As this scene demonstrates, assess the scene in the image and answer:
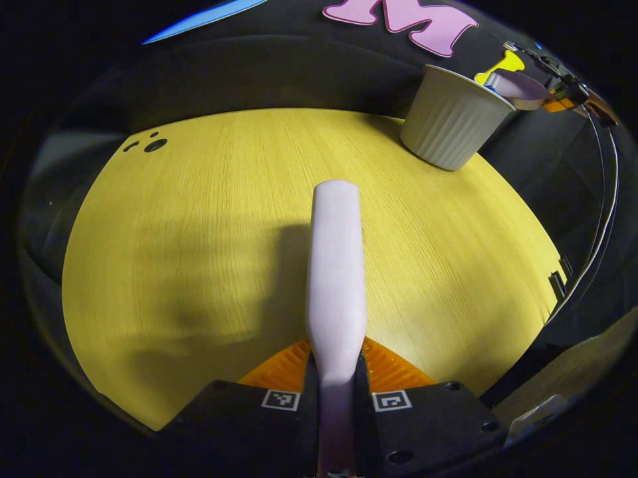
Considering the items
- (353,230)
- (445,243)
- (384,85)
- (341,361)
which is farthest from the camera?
(384,85)

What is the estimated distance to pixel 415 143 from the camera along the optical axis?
15.33 inches

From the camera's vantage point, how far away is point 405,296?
216 mm

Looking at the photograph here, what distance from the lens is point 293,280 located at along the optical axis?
207 millimetres

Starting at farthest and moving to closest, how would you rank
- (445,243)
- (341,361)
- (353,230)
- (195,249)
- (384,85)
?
(384,85) > (445,243) > (195,249) > (353,230) > (341,361)

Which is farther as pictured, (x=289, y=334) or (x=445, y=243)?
(x=445, y=243)

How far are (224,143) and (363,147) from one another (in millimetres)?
260

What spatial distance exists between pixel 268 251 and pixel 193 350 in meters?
0.14

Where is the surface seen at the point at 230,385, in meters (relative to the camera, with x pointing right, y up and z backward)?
(-0.042, -0.075, -0.069)

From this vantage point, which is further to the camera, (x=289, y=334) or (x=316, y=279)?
(x=289, y=334)

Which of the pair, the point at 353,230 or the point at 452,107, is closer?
the point at 353,230

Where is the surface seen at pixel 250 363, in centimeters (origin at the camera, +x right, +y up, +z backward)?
(-6.4, -12.6, -15.4)

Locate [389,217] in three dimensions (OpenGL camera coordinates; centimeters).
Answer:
(9.7, 3.4, -27.9)

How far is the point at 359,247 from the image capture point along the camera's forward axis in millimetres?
134

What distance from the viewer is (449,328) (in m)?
0.20

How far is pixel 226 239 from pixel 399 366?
0.677ft

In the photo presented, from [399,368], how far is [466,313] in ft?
0.64

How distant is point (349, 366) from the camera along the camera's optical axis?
9.8cm

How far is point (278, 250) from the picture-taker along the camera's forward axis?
22.2 cm

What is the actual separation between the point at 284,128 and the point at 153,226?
311mm

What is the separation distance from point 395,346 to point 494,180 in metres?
0.63

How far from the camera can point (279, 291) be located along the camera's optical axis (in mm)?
199

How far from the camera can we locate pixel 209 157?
0.28 m
